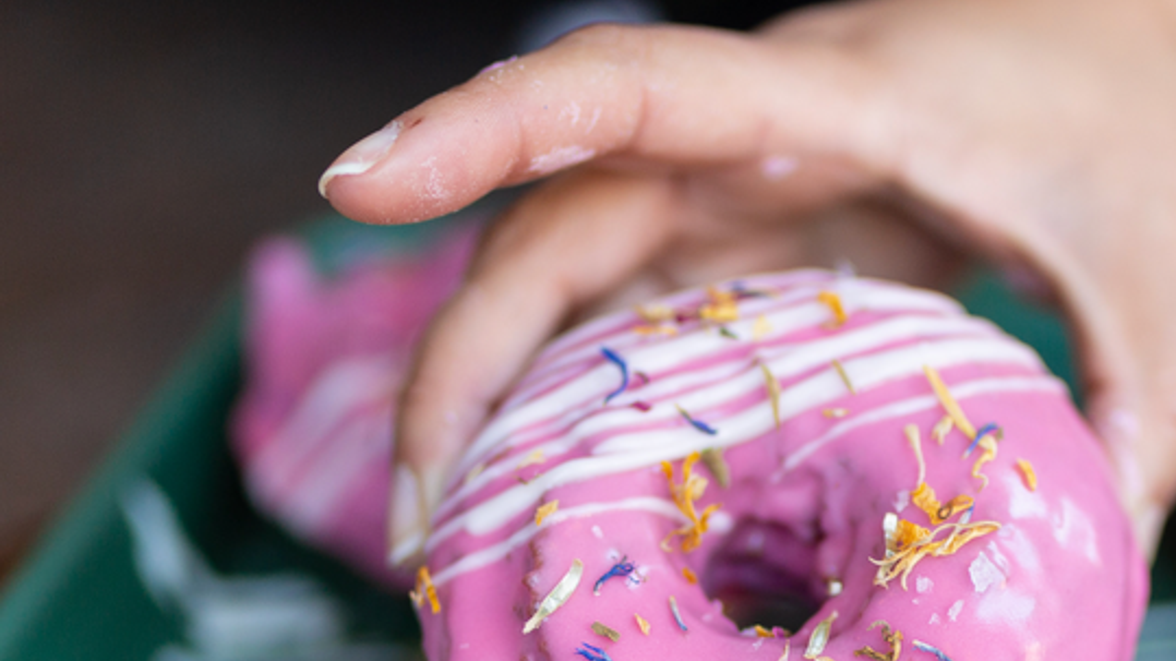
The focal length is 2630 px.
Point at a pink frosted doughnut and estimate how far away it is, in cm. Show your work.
Pixel: (814, 539)
Edges: (428, 631), (1142, 572)
Size in pixels = √((1142 - 428)² + (631 - 572)²) = 716 px
Physical size ≈ 8.8 cm
Depth = focal length × physical size / size in pixels = 2630 × 8.8 / 716 = 32.3 cm
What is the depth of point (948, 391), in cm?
33.2
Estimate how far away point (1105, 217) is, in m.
0.386
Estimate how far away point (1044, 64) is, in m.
0.391
